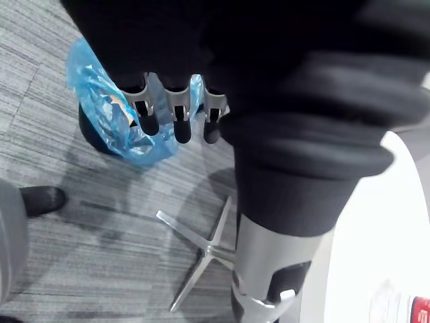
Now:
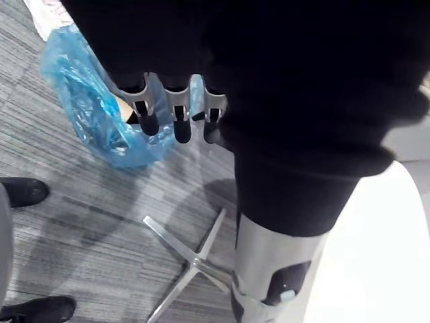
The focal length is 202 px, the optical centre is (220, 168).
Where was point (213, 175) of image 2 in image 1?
[216, 166]
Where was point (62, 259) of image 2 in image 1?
[86, 259]
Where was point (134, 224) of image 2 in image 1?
[148, 220]
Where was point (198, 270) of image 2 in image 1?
[212, 257]
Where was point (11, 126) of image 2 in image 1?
[23, 138]
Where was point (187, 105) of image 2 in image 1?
on the gripper
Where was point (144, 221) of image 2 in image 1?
[157, 215]
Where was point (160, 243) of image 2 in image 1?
[174, 235]
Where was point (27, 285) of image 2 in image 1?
[56, 287]
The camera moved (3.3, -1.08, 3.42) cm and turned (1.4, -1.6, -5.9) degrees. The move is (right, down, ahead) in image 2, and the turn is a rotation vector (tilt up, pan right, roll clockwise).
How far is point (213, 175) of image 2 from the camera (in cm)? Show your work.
Match in image 1: (216, 166)
Lens distortion: small
With the camera's turn undone = (216, 166) rotated by (-1.4, 1.6, 5.9) degrees = (222, 171)
Disparity in x = 222 - 213 = 9 px, too small to triangulate
Depth by eye ≈ 78.9 cm
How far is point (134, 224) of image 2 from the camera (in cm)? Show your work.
Match in image 1: (148, 220)
Lens distortion: small
With the camera's turn undone = (148, 220) rotated by (-1.4, 1.6, 5.9) degrees = (149, 217)
Disparity in x = 149 - 134 = 15 px
Pixels from centre = 149 - 220 = -71 px
Depth = (focal length * move right - pixels from centre * move ahead) / disparity = (202 * 3.3 - (-71) * 3.42) / 15 = (666.6 - (-242.82)) / 15 = 909.42 / 15 = 60.6 cm
